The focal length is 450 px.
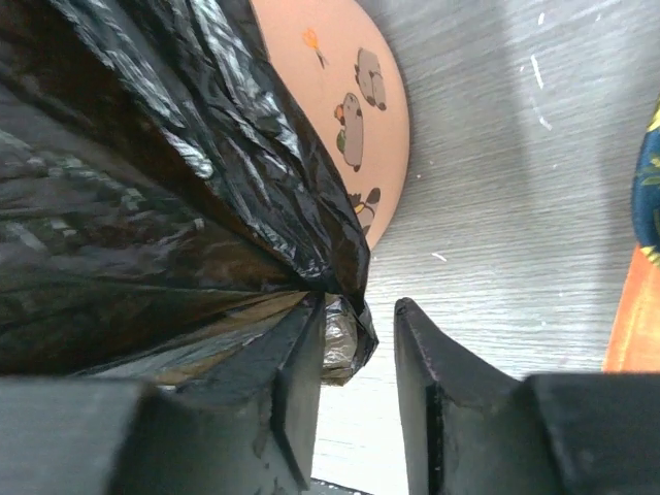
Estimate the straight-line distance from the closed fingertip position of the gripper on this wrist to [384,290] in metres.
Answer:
0.154

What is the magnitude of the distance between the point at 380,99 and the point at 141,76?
5.45 inches

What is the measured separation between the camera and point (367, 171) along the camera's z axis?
0.220 metres

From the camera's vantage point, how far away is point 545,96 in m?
0.218

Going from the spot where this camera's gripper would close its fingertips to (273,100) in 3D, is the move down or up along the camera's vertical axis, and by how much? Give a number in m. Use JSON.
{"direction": "up", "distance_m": 0.059}

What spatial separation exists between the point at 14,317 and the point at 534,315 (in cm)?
22.7

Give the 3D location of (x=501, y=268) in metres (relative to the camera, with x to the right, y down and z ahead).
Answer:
(0.098, 0.012, 0.246)

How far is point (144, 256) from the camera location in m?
0.123

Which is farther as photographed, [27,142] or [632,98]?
[632,98]

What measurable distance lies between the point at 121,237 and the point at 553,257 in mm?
203

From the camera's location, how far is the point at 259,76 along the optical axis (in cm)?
11.7

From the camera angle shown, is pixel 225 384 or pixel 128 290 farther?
pixel 128 290

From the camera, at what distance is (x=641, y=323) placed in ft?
0.656

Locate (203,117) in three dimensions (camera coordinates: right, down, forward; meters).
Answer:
(-0.032, -0.033, 0.116)

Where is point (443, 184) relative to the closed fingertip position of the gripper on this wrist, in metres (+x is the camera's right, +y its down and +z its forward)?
(0.058, -0.057, 0.112)

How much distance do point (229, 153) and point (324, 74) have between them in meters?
0.088

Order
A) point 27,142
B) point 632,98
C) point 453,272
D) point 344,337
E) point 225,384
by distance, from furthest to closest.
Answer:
point 453,272
point 632,98
point 344,337
point 27,142
point 225,384

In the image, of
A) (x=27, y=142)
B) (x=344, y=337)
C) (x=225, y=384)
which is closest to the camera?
(x=225, y=384)

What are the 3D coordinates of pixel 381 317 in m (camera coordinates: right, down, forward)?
(0.036, 0.048, 0.306)

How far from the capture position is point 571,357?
0.227 meters

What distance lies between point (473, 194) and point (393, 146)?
5.5cm

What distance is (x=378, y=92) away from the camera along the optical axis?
0.223 meters

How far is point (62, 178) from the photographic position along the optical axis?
109mm

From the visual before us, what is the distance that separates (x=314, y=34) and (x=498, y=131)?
0.369ft

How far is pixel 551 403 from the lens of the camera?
39 mm

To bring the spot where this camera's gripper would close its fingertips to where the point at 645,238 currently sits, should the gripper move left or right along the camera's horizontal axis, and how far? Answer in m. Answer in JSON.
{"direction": "right", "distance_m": 0.099}
